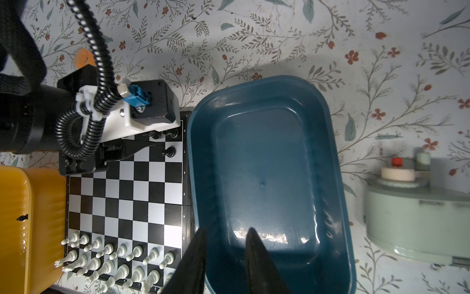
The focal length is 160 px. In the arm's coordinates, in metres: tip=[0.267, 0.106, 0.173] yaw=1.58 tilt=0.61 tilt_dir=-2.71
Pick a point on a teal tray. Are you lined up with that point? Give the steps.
Teal tray: at (330, 152)
Spot straight below the gripper: (254, 187)
Error right in the picture: about 0.085 m
Error up in the picture: about 0.046 m
Picture right, in the arm's axes = (cos(yaw), sin(yaw)) = (cos(1.58), sin(1.58)) = (-0.009, 1.000)
Picture up, in the arm's axes = (-sin(yaw), cos(yaw)) = (-1.000, -0.009)
Move = error right * picture right + error up * picture up = 0.085 * (-0.009, 1.000) + 0.046 * (-1.000, -0.009) = (-0.047, 0.085) m
Goal = tip + move = (0.267, 0.106) + (-0.047, 0.085) = (0.220, 0.191) m
Length of the move = sqrt((-0.047)^2 + 0.085^2) = 0.097 m
Lined up (within 0.02 m)? 0.097 >= 0.02, so no
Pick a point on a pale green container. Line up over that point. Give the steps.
Pale green container: at (419, 223)
Spot straight below the gripper: (254, 187)
Error right in the picture: about 0.159 m
Error up in the picture: about -0.015 m
Picture right, in the arm's axes = (cos(yaw), sin(yaw)) = (cos(1.58), sin(1.58)) = (-0.009, 1.000)
Picture up, in the arm's axes = (-sin(yaw), cos(yaw)) = (-1.000, -0.009)
Move = error right * picture right + error up * picture up = 0.159 * (-0.009, 1.000) + (-0.015) * (-1.000, -0.009) = (0.014, 0.159) m
Goal = tip + move = (0.267, 0.106) + (0.014, 0.159) = (0.281, 0.265) m
Length of the move = sqrt(0.014^2 + 0.159^2) = 0.160 m
Lined up before moving (within 0.02 m)? 0.160 >= 0.02, so no
